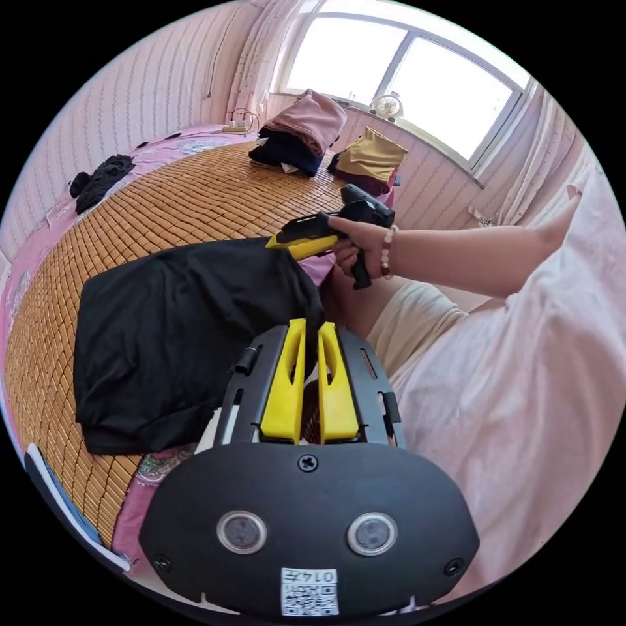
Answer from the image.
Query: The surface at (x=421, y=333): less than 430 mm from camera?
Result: yes
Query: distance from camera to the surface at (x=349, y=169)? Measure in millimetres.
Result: 556 mm
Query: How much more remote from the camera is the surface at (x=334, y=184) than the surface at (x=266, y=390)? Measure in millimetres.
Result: 494 mm
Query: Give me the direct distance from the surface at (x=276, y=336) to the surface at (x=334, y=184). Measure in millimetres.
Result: 693 mm
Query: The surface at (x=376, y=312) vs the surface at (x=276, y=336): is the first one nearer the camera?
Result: no
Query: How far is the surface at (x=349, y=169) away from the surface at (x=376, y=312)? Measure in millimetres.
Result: 635 mm
